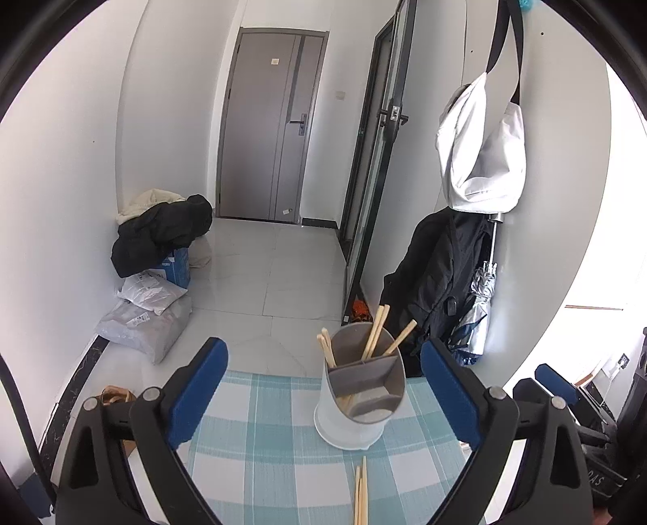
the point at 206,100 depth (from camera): 151.3 cm.
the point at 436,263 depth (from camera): 45.2 cm.
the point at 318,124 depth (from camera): 196.5 cm.
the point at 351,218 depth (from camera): 208.4 cm.
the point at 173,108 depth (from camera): 108.4 cm.
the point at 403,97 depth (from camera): 88.0 cm.
